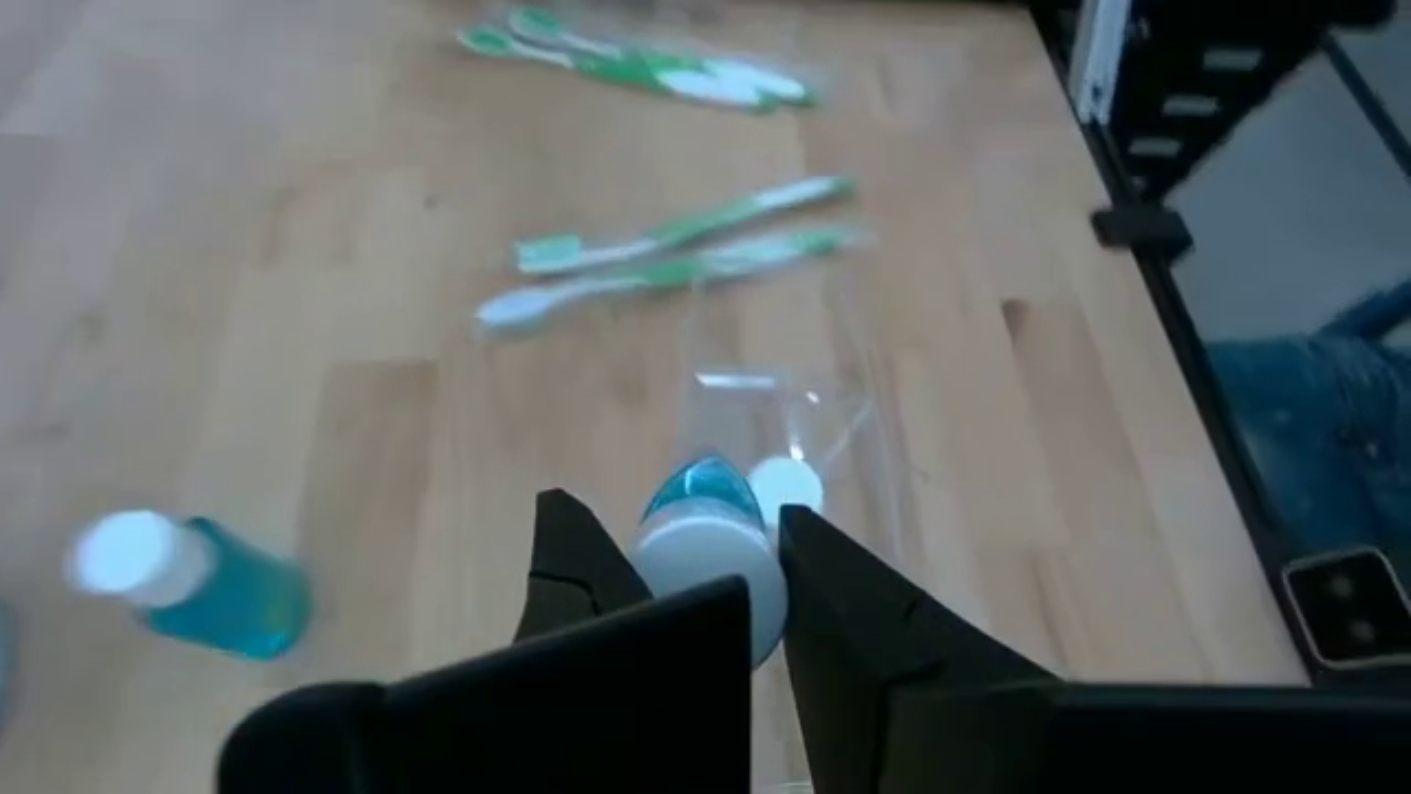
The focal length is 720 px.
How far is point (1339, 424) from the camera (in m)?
0.579
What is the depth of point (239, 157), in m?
0.358
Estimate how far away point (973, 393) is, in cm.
35.0
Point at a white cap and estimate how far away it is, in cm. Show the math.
Position in the image: (139, 559)
Endpoints: (130, 603), (152, 513)
Apparent span = sqrt((152 - 130)**2 + (603 - 513)**2) = 93 px
Actual span ~ 2.3 cm
Distance = focal length * actual span / apparent span = 720 * 2.3 / 93 = 17.8 cm
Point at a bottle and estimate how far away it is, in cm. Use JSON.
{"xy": [217, 596], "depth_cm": 21.3}
